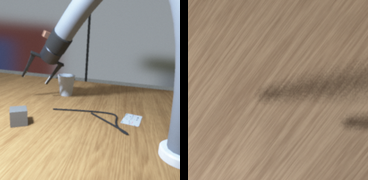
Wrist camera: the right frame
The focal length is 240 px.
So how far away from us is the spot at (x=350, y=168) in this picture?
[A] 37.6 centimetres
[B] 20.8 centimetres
[B] 20.8 centimetres
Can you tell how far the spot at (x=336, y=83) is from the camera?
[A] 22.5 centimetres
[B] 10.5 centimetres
[A] 22.5 centimetres
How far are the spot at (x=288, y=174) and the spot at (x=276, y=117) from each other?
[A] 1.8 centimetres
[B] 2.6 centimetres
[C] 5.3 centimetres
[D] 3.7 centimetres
[C] 5.3 centimetres
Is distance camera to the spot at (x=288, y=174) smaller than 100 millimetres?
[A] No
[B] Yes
[A] No
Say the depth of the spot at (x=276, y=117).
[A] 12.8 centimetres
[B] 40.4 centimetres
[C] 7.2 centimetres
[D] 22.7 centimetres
[D] 22.7 centimetres
